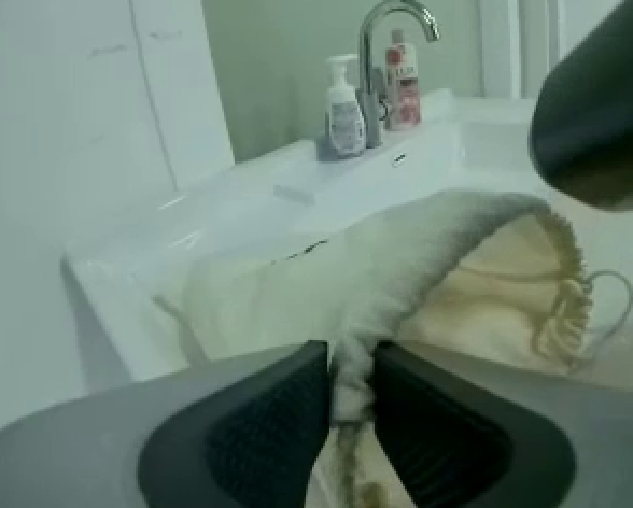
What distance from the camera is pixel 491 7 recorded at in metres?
1.23

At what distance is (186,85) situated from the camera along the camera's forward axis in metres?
0.37

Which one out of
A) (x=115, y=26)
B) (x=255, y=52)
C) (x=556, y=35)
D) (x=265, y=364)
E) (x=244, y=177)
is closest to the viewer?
(x=265, y=364)

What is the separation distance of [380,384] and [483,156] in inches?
29.75

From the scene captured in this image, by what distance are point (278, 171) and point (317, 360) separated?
0.42 m

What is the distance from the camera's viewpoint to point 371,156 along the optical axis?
528mm

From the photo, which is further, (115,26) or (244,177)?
(244,177)

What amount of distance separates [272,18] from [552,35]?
3.17 m

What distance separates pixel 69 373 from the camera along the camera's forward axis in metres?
0.38

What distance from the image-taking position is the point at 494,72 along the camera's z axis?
4.625ft

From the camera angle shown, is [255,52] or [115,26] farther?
[255,52]

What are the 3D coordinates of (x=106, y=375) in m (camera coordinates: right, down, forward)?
(-0.291, 0.178, 0.421)

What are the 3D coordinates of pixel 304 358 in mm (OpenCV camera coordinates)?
(-4, 32, 100)

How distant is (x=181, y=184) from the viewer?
1.363 ft

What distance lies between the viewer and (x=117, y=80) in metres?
0.31

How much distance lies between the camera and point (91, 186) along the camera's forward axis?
13.32 inches

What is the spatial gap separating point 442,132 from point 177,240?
1.951ft
